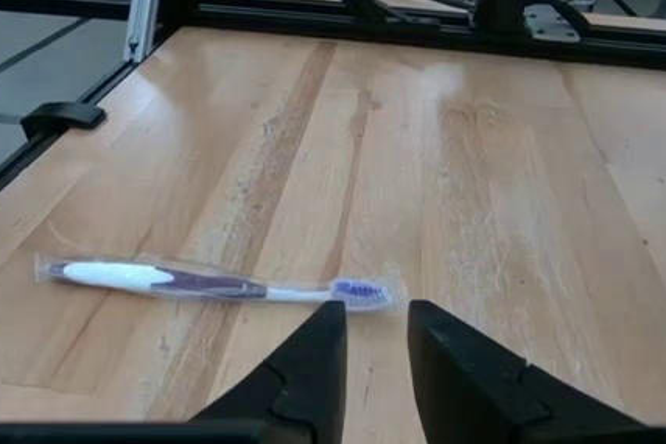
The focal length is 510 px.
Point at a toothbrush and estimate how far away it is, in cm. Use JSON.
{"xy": [140, 278], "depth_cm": 26.5}
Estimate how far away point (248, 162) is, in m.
0.370
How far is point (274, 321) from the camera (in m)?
0.258
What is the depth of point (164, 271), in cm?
27.1
